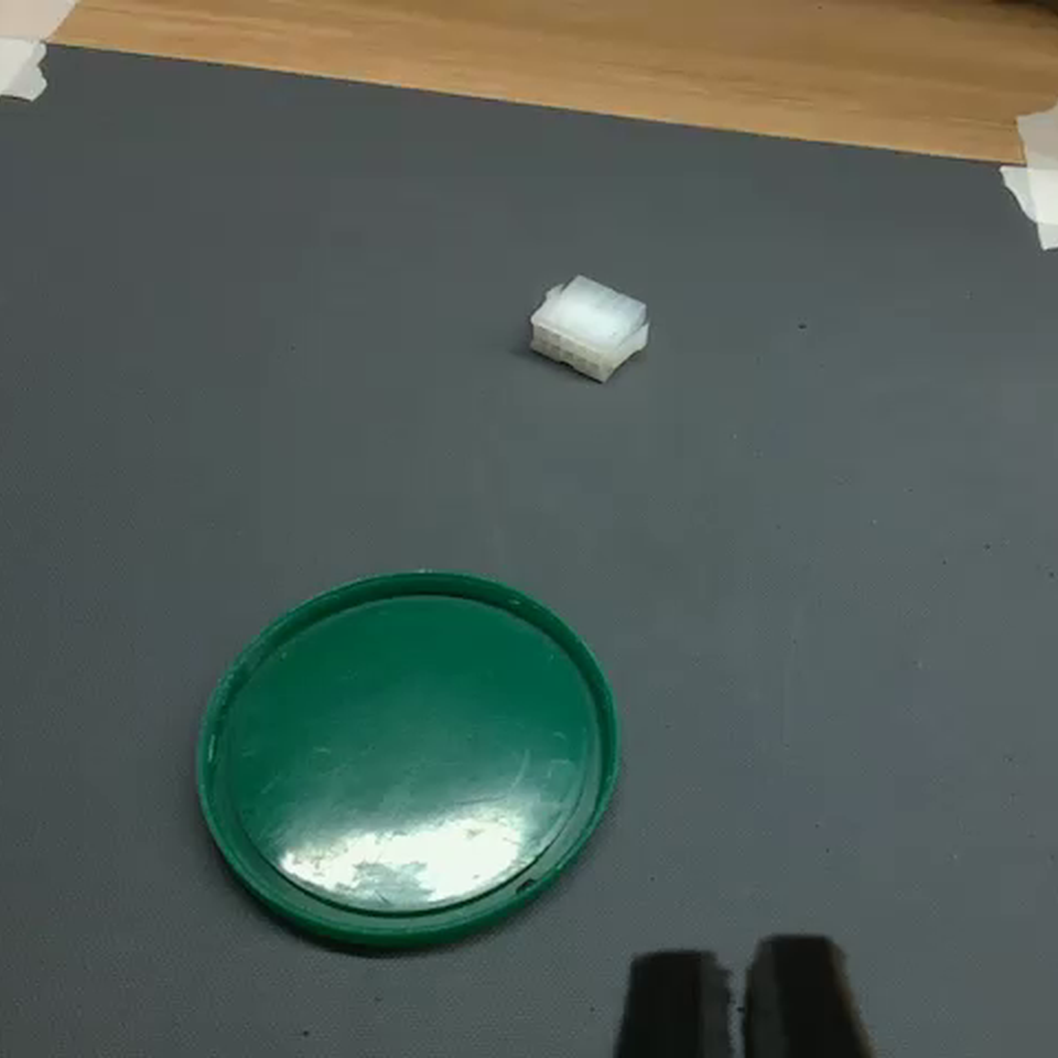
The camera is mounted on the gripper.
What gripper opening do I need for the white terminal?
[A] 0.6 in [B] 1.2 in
[B] 1.2 in
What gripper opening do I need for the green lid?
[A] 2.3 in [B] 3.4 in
[B] 3.4 in
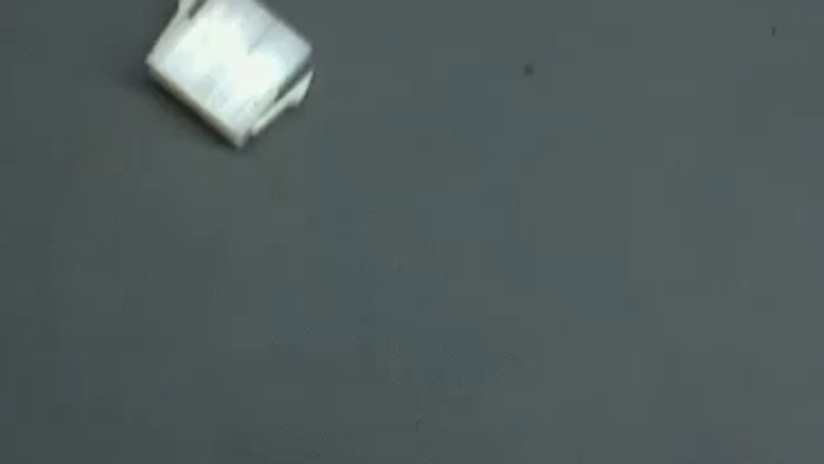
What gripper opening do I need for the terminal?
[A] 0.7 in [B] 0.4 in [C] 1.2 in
[C] 1.2 in
